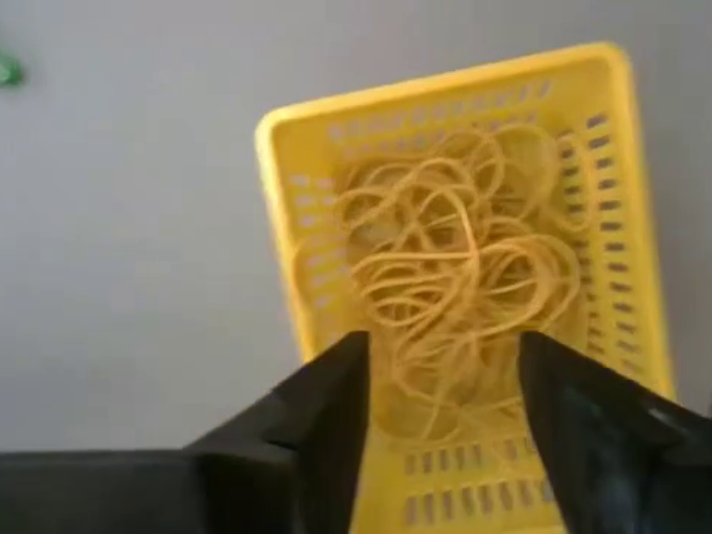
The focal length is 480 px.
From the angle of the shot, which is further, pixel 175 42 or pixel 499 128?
pixel 175 42

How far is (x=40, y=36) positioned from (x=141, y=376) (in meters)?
0.15

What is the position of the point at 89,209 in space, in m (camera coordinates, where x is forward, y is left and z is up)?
(0.220, 0.115, 0.025)

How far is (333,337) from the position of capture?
174 millimetres

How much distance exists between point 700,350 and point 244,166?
210 mm

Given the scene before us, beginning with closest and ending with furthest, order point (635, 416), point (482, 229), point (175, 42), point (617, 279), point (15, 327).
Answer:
point (635, 416)
point (617, 279)
point (482, 229)
point (175, 42)
point (15, 327)

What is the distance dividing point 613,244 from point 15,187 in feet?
0.81

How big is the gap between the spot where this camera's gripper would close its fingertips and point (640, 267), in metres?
0.08

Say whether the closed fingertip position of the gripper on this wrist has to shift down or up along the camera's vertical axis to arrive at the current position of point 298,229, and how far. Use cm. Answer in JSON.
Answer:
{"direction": "up", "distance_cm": 3.3}

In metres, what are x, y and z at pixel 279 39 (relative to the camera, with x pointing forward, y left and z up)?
(0.200, 0.031, 0.093)

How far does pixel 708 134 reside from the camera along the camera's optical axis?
0.592 feet

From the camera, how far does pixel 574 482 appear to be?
0.241 ft

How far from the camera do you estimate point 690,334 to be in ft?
0.62

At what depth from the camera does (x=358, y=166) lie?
193 millimetres

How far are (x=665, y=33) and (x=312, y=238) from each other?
16.0 centimetres

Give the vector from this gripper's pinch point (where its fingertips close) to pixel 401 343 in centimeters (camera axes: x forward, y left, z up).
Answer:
(8.8, 0.2, -1.1)

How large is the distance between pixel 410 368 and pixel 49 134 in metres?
0.18

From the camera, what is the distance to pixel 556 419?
79 mm

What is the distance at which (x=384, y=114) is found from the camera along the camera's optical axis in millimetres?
157

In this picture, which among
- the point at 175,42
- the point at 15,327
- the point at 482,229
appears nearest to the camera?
the point at 482,229

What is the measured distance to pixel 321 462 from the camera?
6.2 cm

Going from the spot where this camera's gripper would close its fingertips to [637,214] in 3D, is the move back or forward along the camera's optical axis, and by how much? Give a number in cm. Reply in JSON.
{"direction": "forward", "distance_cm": 3.2}

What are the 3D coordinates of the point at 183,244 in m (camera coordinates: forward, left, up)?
(0.216, 0.074, 0.010)

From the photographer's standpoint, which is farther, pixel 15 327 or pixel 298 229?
pixel 15 327

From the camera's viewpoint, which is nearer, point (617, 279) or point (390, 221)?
point (617, 279)

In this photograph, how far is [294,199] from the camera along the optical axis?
0.17 m

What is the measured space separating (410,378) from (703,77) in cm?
17.0
